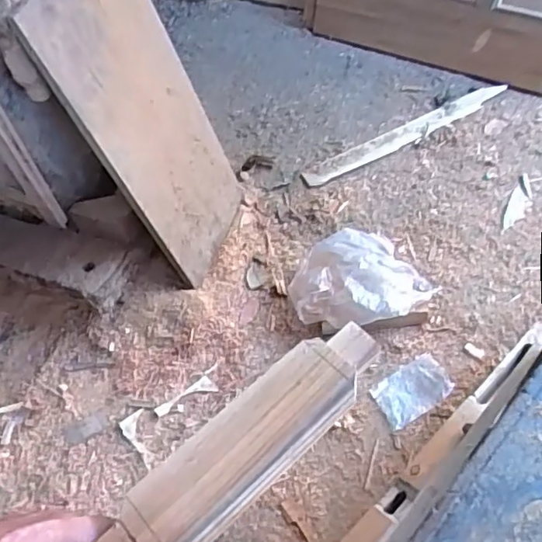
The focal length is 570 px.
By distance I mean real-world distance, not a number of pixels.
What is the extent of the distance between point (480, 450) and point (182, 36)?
156.3 centimetres

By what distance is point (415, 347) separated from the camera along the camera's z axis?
0.975 metres

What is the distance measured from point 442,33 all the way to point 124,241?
89.7 centimetres

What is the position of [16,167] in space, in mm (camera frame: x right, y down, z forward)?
(-377, -154, 849)

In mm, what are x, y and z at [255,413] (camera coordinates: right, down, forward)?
(-10, 93, 375)

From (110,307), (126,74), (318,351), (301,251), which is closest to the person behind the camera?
(318,351)

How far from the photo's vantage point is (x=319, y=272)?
3.305ft

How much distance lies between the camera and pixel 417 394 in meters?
0.923

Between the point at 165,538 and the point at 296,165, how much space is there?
3.354 feet

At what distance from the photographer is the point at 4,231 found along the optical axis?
1.136 m

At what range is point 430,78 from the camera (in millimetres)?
1372

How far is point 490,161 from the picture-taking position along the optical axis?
1198mm

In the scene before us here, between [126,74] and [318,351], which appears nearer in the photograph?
[318,351]

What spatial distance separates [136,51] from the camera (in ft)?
2.900

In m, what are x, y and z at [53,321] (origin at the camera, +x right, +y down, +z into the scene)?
(-0.400, 0.094, 1.058)

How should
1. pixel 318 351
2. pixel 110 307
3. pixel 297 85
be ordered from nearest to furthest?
1. pixel 318 351
2. pixel 110 307
3. pixel 297 85

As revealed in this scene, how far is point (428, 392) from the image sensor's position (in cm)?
92.4

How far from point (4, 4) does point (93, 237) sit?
426 millimetres

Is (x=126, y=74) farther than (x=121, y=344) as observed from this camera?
No

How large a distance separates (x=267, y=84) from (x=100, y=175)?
2.013ft

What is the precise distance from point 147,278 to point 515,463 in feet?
2.606

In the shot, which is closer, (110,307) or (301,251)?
(110,307)

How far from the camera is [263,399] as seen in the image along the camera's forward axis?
0.380m
